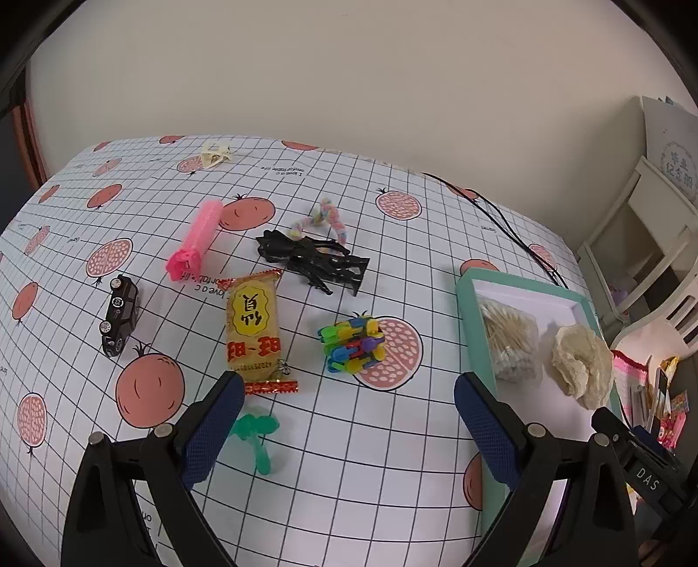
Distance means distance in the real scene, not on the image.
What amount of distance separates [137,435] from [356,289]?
0.222m

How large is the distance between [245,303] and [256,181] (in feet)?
0.728

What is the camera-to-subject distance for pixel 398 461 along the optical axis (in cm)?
16.7

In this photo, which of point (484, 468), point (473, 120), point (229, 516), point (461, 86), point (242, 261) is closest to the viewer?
point (229, 516)

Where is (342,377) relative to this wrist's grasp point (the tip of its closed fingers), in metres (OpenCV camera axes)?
(-0.004, 0.024, 0.069)

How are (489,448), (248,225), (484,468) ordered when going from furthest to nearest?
(248,225), (484,468), (489,448)

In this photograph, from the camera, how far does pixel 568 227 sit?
17.32 inches

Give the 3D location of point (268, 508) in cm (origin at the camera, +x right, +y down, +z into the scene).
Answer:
(-5.3, 13.9, 13.3)

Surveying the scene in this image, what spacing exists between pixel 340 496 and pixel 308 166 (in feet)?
1.328

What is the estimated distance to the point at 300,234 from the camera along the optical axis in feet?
0.845

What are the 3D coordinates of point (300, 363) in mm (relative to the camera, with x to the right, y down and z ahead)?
(-36, 48, 200)

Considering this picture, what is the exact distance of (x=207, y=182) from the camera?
0.313 m

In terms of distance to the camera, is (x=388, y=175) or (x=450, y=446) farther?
(x=388, y=175)

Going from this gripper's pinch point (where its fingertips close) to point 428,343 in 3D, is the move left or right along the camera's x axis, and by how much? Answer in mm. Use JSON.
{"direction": "right", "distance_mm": 72}

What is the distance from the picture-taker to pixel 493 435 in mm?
74

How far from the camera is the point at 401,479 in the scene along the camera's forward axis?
15.9cm

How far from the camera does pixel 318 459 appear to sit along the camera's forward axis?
16.1cm

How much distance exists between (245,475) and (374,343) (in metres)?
0.131

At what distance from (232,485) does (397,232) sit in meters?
0.301

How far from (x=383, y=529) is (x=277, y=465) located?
8.9 cm

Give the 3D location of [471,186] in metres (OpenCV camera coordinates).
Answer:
(0.241, -0.222, 0.448)

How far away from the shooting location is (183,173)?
32.2 centimetres

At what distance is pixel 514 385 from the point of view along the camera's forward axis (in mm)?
212

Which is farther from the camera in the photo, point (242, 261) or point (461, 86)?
point (461, 86)

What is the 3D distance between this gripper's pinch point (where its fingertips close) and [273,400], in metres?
0.082

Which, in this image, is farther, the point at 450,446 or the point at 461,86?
the point at 461,86

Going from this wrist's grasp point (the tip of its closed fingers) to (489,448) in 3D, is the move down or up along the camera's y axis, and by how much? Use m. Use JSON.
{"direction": "down", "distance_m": 0.018}
